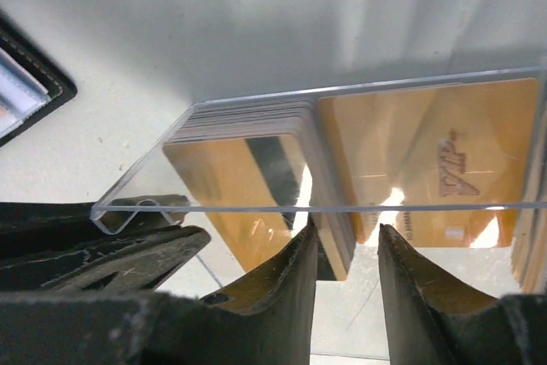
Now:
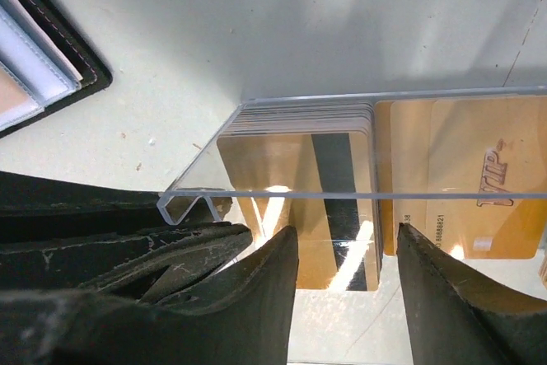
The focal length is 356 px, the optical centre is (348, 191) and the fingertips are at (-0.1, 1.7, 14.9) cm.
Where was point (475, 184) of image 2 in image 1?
[435, 176]
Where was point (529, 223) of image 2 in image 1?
[499, 212]
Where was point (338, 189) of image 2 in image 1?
[284, 191]
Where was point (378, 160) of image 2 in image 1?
[329, 159]
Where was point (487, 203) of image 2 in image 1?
[451, 193]
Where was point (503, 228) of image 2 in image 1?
[473, 218]
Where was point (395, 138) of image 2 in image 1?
[344, 135]
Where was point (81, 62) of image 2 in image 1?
[44, 76]
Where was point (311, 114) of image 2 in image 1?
[252, 115]
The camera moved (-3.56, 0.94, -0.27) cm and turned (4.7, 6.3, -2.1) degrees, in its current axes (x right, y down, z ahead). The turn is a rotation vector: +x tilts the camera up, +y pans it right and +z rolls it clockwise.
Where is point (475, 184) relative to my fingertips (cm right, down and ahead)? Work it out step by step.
Same point in image 1: (435, 176)
Lens distortion: small
With the camera's turn undone = (435, 176) rotated by (-4.7, -6.3, 2.1) degrees = (394, 208)
Disparity in x = 394 - 475 = -81 px
Pixels from centre = 394 - 348 = 46 px
Depth = (focal length * move right - pixels from centre * move ahead) / disparity = (356 * (-3.56) - 46 * (-0.27)) / (-81) = (-1267.36 - (-12.42)) / (-81) = -1254.94 / (-81) = 15.5 cm
Right of the camera = (x - centre x) * depth / focal length = (475 - 348) * 15.5 / 356 = 5.5 cm
Down from the camera = (y - centre y) * depth / focal length = (184 - 191) * 15.5 / 356 = -0.3 cm
From the fingertips = (right, down, depth) - fingertips = (5.5, -0.3, 15.5) - (-0.1, 1.7, 14.9) = (5.6, -2.0, 0.6) cm
Is that point where the fingertips would close? no
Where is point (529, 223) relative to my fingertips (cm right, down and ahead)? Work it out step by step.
Same point in image 1: (499, 212)
Lens distortion: small
With the camera's turn undone = (499, 212) rotated by (-4.7, -6.3, 2.1) degrees = (454, 245)
Disparity in x = 454 - 529 = -75 px
Pixels from centre = 454 - 348 = 106 px
Depth = (focal length * move right - pixels from centre * move ahead) / disparity = (356 * (-3.56) - 106 * (-0.27)) / (-75) = (-1267.36 - (-28.62)) / (-75) = -1238.74 / (-75) = 16.5 cm
Right of the camera = (x - centre x) * depth / focal length = (529 - 348) * 16.5 / 356 = 8.4 cm
Down from the camera = (y - centre y) * depth / focal length = (223 - 191) * 16.5 / 356 = 1.5 cm
From the fingertips = (right, down, depth) - fingertips = (8.4, 1.5, 16.5) - (-0.1, 1.7, 14.9) = (8.5, -0.2, 1.6) cm
Is that point where the fingertips would close? no
